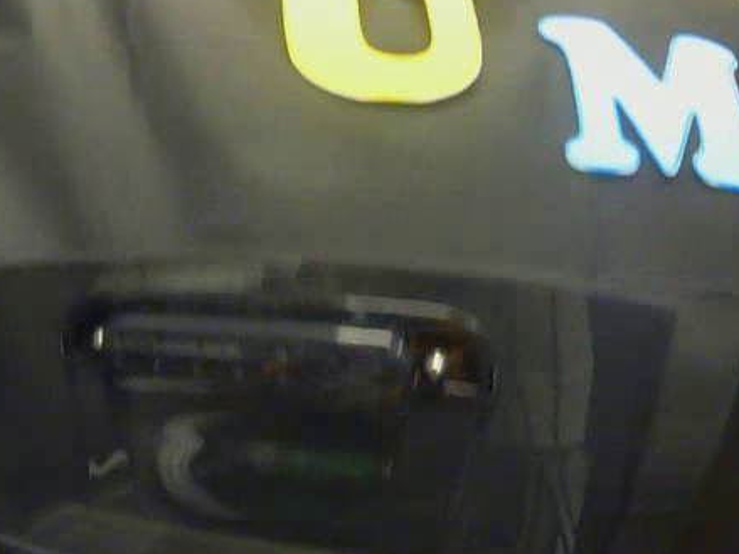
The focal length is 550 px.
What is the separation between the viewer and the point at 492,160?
2.527 feet

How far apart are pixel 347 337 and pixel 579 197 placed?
0.634 m

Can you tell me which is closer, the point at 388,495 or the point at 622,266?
the point at 388,495

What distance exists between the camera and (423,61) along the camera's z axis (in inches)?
30.08

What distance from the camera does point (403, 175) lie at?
75.9 cm

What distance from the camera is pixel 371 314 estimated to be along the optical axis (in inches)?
10.23

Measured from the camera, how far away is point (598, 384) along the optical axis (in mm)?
257

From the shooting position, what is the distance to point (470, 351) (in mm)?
258

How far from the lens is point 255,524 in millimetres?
281

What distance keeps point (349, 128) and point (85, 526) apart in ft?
2.122

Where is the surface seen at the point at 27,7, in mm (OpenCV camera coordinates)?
(-454, -517, 636)

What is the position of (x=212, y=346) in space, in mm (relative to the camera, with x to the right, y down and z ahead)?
(-77, 38, 263)

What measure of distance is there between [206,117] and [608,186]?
0.581 metres

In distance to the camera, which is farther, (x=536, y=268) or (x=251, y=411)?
(x=536, y=268)

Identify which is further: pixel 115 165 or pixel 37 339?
pixel 115 165

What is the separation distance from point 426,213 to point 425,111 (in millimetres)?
169

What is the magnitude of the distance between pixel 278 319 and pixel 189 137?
21.65 inches

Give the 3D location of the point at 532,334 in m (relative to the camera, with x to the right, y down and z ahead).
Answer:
(0.079, 0.027, 0.257)

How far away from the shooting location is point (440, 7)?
0.762 m

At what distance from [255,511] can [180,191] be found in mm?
557

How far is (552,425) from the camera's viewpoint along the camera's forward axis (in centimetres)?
25.9
